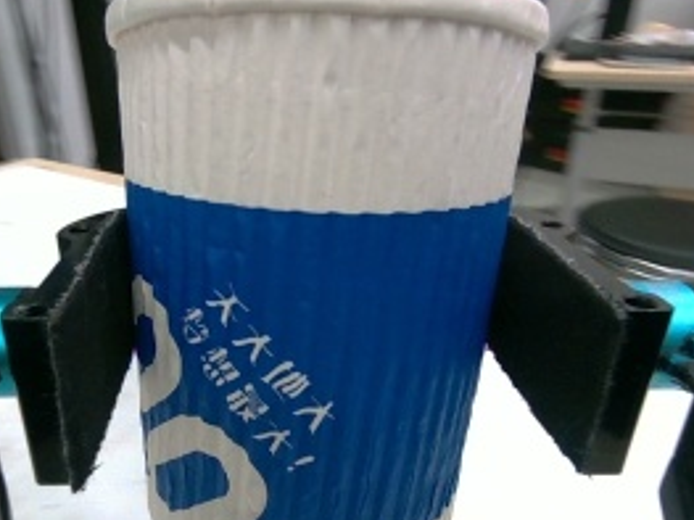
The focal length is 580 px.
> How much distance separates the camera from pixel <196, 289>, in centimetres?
7.6
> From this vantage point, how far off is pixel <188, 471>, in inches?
3.4
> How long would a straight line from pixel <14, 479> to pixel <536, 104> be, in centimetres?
288.6
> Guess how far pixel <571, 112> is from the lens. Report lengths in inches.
109.5
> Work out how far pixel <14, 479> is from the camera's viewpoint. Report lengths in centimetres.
22.6
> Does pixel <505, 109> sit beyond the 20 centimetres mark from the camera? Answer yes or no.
No.
